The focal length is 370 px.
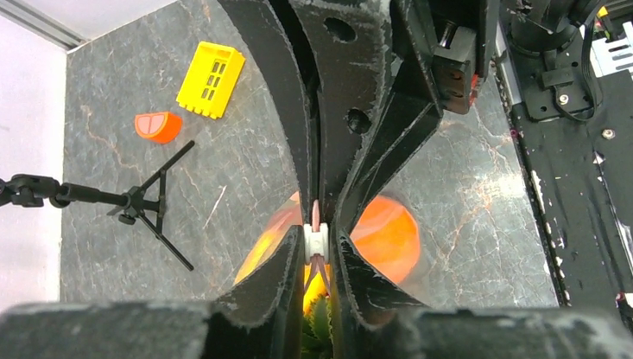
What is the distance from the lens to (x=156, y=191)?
0.557 m

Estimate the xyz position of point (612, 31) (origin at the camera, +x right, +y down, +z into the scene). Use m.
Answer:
(0.315, -0.157, 0.391)

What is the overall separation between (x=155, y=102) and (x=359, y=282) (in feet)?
1.997

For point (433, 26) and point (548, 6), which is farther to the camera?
point (548, 6)

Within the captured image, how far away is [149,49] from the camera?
640 millimetres

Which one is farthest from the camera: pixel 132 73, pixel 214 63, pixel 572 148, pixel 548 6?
pixel 132 73

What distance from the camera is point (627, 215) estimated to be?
351mm

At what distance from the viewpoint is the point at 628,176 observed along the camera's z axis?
35.6 centimetres

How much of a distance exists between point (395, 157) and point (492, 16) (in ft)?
0.220

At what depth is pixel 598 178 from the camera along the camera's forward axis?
1.203 ft

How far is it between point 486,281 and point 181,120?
18.72 inches

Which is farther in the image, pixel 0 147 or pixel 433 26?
pixel 0 147

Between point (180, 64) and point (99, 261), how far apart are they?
0.338 m

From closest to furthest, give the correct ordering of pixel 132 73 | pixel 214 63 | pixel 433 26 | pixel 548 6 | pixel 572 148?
pixel 433 26
pixel 548 6
pixel 572 148
pixel 214 63
pixel 132 73

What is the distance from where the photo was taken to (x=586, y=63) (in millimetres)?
382

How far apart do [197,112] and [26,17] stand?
0.404 metres

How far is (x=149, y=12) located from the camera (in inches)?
27.79

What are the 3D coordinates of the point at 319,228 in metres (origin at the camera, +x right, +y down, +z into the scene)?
(0.001, 0.019, 0.144)

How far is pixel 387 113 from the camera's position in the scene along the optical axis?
0.145 metres

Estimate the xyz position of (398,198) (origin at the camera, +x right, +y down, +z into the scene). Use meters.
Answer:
(0.096, 0.022, 0.437)

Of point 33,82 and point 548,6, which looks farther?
point 33,82

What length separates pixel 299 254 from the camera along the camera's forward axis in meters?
0.109
